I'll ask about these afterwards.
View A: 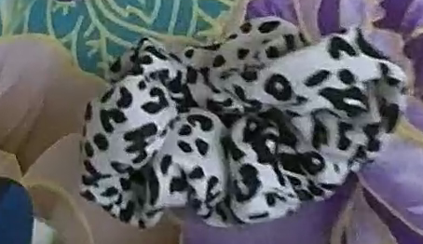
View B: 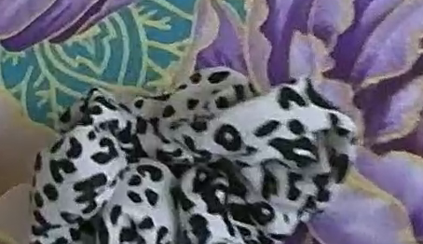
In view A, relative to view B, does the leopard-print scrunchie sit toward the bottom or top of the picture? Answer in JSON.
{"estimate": "top"}
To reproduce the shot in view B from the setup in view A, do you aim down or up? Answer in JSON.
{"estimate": "up"}
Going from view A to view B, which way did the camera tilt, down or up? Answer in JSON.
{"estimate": "up"}
